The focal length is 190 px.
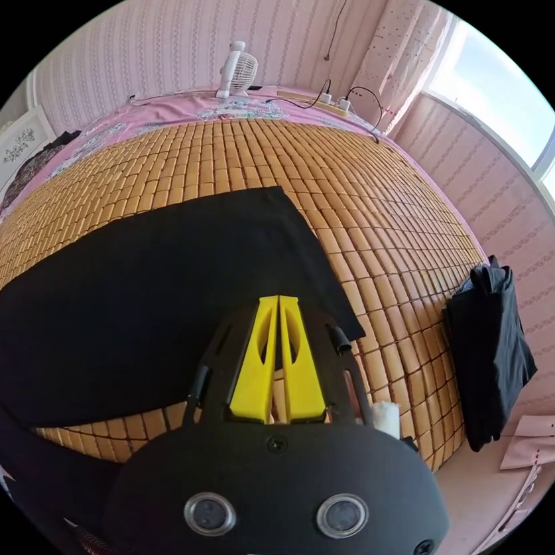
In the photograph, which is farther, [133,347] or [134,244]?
[134,244]

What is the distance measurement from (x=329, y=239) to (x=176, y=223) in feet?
0.636

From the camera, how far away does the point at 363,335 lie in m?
0.171

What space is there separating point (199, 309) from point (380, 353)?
186 mm

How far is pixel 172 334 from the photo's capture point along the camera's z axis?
0.483 feet

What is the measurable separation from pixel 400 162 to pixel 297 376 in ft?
2.331

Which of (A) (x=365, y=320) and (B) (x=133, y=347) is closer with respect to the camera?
(B) (x=133, y=347)

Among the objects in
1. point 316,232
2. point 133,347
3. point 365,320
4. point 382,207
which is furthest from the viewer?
point 382,207

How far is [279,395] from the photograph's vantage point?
13.8cm

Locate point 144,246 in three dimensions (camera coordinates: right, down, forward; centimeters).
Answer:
(-15.7, -4.0, 18.8)

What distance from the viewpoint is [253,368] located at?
0.068m

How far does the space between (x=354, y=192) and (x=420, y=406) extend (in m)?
0.333

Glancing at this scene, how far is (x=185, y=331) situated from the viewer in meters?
0.151

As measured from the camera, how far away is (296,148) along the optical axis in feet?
1.158

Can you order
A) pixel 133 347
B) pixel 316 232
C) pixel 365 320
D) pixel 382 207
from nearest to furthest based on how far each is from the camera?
pixel 133 347, pixel 365 320, pixel 316 232, pixel 382 207

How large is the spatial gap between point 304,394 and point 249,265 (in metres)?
0.151

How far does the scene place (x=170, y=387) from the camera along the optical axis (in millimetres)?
124

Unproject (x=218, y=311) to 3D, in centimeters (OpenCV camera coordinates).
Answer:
(-5.5, 3.1, 16.4)

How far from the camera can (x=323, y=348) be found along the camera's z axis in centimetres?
7.5

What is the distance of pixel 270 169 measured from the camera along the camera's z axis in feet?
0.963

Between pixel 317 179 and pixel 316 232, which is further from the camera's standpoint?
pixel 317 179

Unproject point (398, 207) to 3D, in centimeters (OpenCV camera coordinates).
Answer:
(23.7, -14.5, 31.3)

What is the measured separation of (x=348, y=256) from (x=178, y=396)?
23.2 cm
